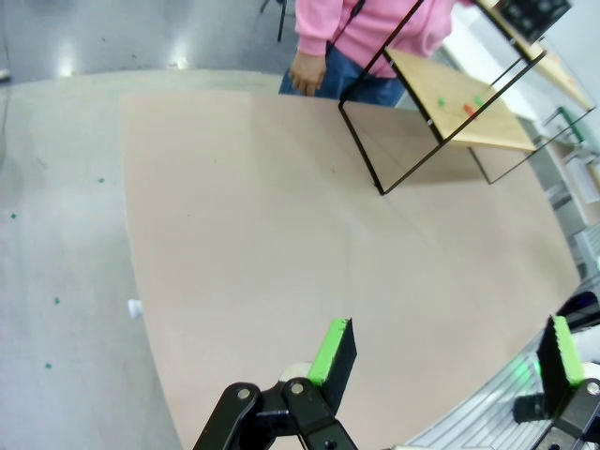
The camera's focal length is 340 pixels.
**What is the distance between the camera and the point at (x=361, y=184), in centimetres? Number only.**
58.1

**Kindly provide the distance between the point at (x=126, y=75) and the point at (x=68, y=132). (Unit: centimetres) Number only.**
46.8

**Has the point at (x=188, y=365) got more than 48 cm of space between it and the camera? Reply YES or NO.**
NO

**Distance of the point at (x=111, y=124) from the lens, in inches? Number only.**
49.2

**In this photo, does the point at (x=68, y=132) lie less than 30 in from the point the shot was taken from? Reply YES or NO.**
NO

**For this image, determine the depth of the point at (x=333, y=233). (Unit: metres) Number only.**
0.514

